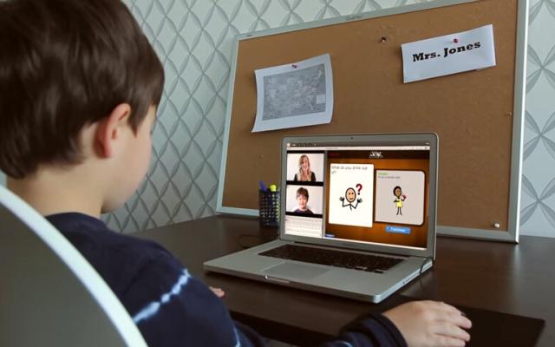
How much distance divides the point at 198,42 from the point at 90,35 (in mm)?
1153

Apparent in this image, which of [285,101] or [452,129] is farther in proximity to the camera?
[285,101]

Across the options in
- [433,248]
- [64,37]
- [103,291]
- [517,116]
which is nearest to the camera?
[103,291]

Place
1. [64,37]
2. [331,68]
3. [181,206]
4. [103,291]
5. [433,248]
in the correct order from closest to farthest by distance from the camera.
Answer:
[103,291]
[64,37]
[433,248]
[331,68]
[181,206]

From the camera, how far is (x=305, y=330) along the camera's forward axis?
0.56m

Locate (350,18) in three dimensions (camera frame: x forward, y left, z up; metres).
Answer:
(1.21, -0.19, 0.41)

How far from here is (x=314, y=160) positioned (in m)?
0.96

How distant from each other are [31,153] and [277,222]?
773mm

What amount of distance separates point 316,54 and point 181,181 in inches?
25.7

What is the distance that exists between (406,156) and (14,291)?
684 mm

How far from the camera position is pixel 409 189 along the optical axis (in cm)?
83

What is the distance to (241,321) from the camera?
618 millimetres

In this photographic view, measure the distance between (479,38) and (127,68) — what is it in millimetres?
845

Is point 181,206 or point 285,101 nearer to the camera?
point 285,101

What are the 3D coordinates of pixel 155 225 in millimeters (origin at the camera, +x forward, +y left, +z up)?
(1671, 443, -187)

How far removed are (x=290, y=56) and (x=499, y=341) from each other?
3.20 ft

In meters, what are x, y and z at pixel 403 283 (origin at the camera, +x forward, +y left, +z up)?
(0.70, -0.19, -0.17)

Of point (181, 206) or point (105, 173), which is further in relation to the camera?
point (181, 206)

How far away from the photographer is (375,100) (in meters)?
1.16

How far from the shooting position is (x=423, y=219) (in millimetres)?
820

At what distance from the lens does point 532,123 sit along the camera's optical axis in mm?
1027

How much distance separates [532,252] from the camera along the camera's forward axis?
90cm

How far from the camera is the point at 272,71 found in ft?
4.39
